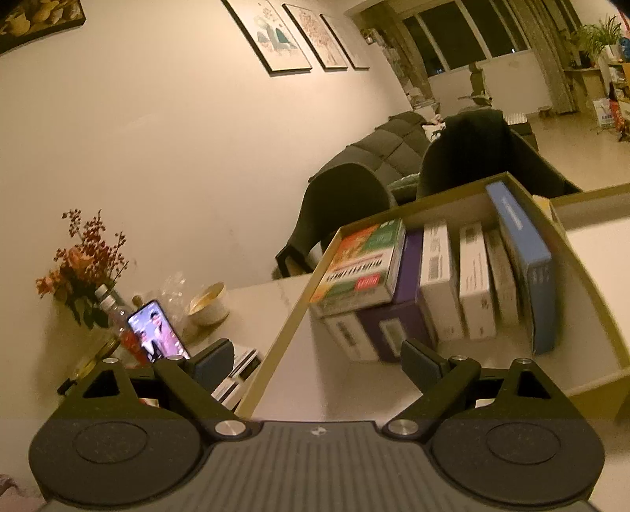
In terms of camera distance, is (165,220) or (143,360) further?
(165,220)

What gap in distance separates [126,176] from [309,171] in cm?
93.9

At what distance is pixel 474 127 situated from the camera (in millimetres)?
678

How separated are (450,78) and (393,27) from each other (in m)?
1.14

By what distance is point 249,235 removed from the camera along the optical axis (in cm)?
110.3

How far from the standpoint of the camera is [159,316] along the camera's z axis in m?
0.46

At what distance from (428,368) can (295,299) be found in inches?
18.31

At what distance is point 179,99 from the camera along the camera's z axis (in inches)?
35.20

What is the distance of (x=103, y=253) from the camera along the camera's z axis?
1.893ft

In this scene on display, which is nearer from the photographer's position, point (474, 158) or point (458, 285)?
point (458, 285)

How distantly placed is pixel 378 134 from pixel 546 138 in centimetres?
220.1

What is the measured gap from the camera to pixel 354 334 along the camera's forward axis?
0.30 meters

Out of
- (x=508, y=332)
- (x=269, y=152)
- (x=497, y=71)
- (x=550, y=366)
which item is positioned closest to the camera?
(x=550, y=366)

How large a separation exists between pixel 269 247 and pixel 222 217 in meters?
0.24

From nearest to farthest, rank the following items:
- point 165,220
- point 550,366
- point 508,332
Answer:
point 550,366 < point 508,332 < point 165,220

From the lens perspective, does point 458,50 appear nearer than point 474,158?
No

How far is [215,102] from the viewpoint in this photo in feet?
3.39

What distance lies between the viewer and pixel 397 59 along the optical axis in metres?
3.27

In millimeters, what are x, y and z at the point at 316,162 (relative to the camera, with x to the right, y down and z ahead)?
(-7, -603, 1529)

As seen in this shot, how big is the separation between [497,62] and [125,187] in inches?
182.12

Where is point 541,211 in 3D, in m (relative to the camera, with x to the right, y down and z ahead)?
(0.185, -0.051, 0.190)

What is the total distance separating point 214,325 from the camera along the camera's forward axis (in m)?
0.63

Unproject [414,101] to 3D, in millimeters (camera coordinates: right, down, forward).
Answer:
(1287, -2294, 3313)
